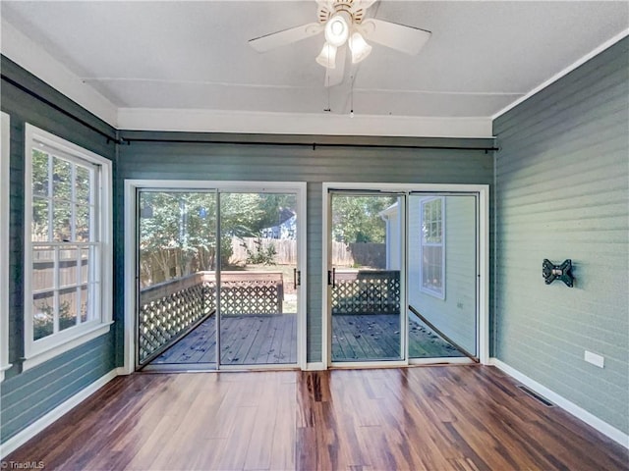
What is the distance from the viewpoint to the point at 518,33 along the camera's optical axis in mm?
2146

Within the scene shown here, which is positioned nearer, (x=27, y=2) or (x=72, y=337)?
(x=27, y=2)

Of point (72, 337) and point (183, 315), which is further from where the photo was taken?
point (183, 315)

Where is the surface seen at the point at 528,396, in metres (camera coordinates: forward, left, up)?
(2.83, -2.02, -1.53)

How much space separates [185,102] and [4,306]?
7.76 ft

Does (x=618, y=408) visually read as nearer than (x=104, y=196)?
Yes

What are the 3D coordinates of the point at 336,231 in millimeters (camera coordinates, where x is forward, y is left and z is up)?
(3564, -263, 53)

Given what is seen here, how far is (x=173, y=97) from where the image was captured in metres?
3.12

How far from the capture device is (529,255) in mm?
3076

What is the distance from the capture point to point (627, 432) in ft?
7.12

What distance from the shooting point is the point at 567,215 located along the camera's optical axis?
2.65 m

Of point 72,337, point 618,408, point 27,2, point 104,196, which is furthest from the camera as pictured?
point 104,196

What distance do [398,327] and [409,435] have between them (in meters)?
1.45

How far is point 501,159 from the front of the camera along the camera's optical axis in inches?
138

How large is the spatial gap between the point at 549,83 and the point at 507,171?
922mm

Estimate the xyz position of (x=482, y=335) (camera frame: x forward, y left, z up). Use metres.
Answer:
(3.58, -2.00, -1.19)

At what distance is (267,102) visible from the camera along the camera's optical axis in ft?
10.5

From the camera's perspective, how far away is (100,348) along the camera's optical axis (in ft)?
10.2

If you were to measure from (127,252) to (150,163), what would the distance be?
1.04 meters

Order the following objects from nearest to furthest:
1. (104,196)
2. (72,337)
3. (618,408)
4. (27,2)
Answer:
(27,2) → (618,408) → (72,337) → (104,196)

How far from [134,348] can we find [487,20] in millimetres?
4422

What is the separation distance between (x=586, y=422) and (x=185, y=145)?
180 inches

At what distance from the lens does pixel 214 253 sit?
3.46 metres
